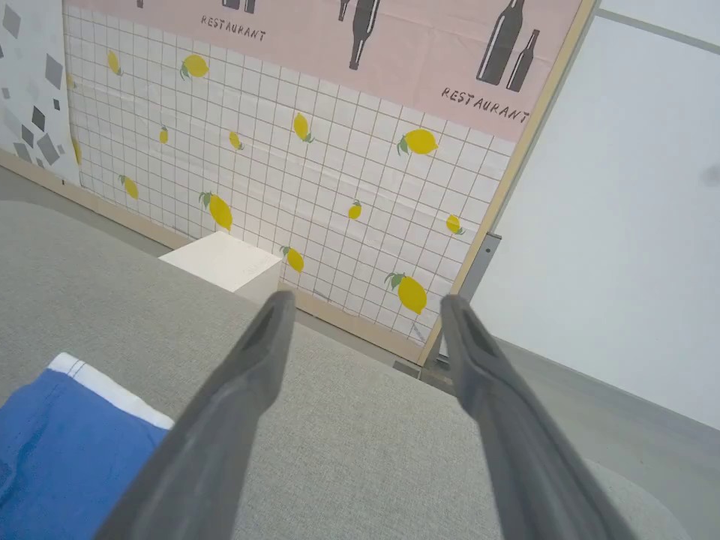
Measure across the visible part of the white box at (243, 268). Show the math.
True size ≈ 25.8 cm
Edge pixels: (189, 244), (277, 284)
Apparent size = √((277 − 189)² + (284 − 244)²) = 97 px
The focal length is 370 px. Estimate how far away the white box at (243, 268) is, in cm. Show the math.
Depth = focal length × true size ÷ apparent size = 370 × 25.8 ÷ 97 = 98.4 cm
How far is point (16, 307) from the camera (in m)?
0.383
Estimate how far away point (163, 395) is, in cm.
34.1
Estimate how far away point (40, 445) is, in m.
0.237
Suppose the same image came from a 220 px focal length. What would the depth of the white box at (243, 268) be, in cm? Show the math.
Depth = focal length × true size ÷ apparent size = 220 × 25.8 ÷ 97 = 58.5 cm
